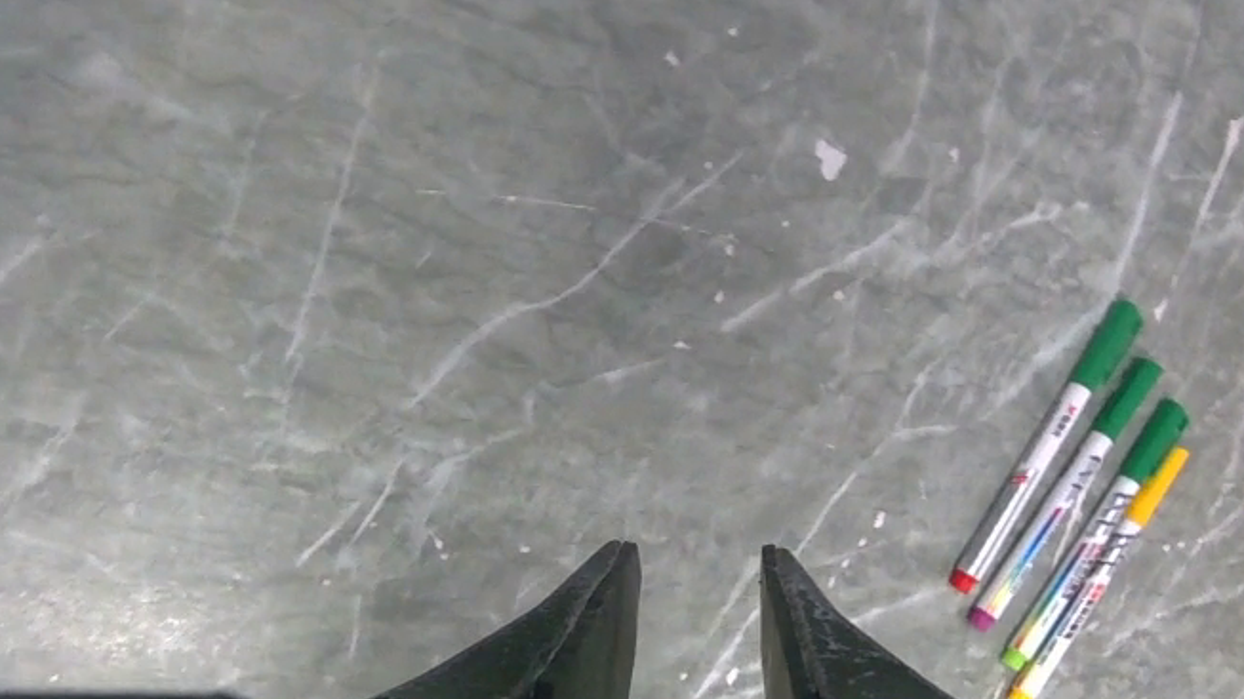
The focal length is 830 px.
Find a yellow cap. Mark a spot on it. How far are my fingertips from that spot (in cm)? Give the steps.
Where the fingertips would meet: pixel (699, 555), depth ≈ 14.9 cm
Yellow cap: pixel (1153, 492), depth ≈ 37.4 cm
Ahead = object depth − fingertip depth = 37.4 − 14.9 = 22.5 cm
Right of the fingertips ≈ 19.8 cm
Down from the fingertips ≈ -0.2 cm
Distance = √(ahead² + right² + down²) = √(22.5² + 19.8² + (-0.2)²) = 30.0 cm
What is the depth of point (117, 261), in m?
0.207
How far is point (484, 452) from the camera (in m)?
0.255
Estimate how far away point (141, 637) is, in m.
0.227
